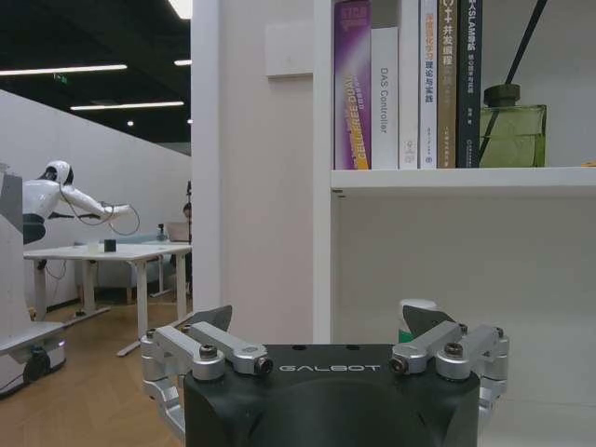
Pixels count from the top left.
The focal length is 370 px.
Out of the surface at (19,302) and the surface at (47,18), which is closer in?
Answer: The surface at (19,302)
What's the distance to the surface at (595,199) from the camera position?
Answer: 0.55 m
Tell me the distance from the viewpoint to the surface at (128,266).
Answer: 3.90 m
Depth to the surface at (549,28), please.
Answer: 0.55 m
Would you say the surface at (413,271) or the surface at (56,274) is farther from the camera?
Answer: The surface at (56,274)
how far is the surface at (56,274) from the surface at (47,18) in real life
Answer: 3.61 m
